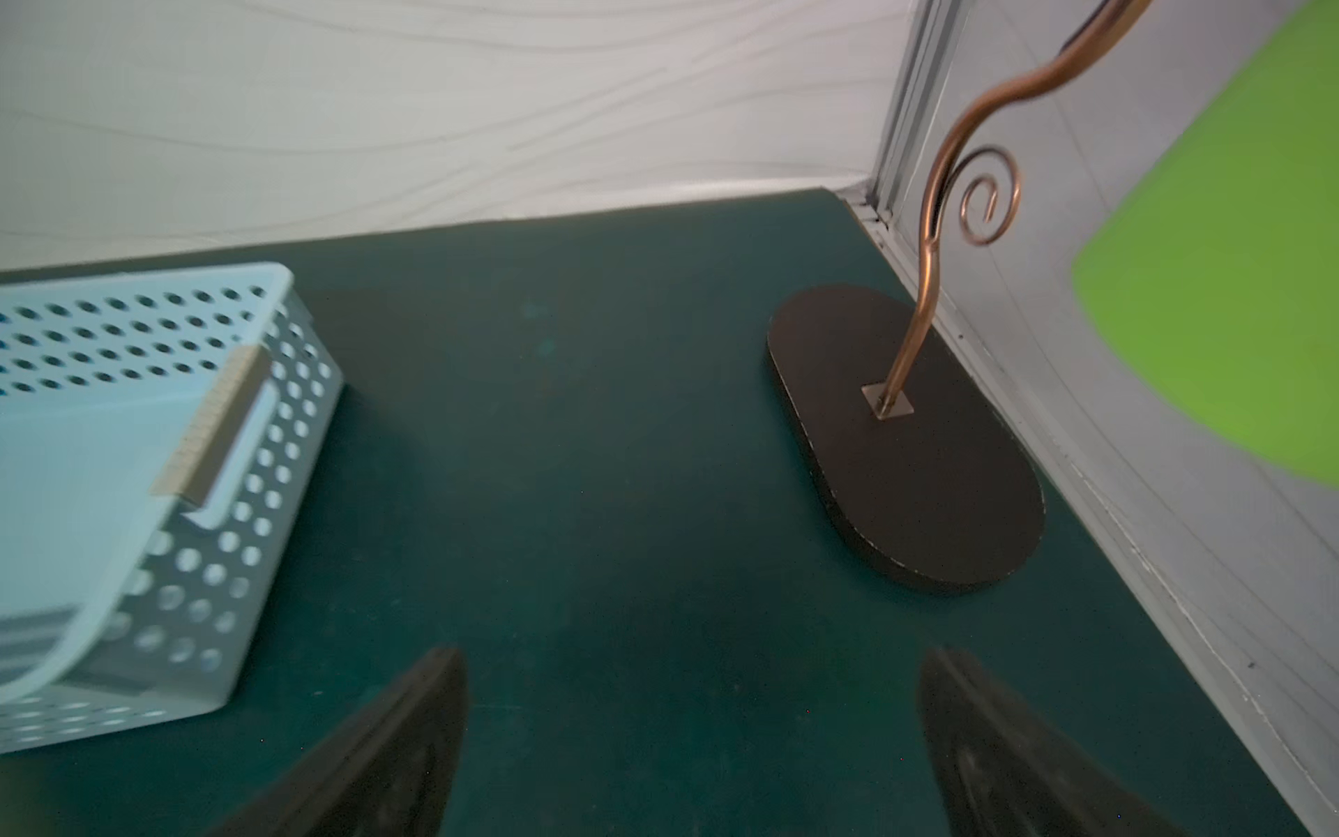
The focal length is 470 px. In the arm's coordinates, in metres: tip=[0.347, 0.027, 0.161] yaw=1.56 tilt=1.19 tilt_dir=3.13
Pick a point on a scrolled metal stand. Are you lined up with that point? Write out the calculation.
Scrolled metal stand: pixel (905, 434)
Where the gripper would land if lowered vertically: (686, 774)
Offset right in the image: about 0.140 m
Offset up in the image: about 0.166 m
Image right, in the arm's axes = (cos(yaw), sin(yaw)) = (cos(1.56), sin(1.56)) = (0.011, 1.000)
Image up, in the arm's axes = (-sin(yaw), cos(yaw)) = (-1.000, 0.011)
Move = offset right * image right + offset up * image up = 0.140 * (0.011, 1.000) + 0.166 * (-1.000, 0.011) = (-0.164, 0.142) m
New position = tip + move = (0.347, 0.027) + (-0.164, 0.142) = (0.183, 0.169) m
Length of the move = sqrt((-0.164)^2 + 0.142^2) = 0.217 m
Lined up (within 0.02 m)? 0.217 >= 0.02, so no
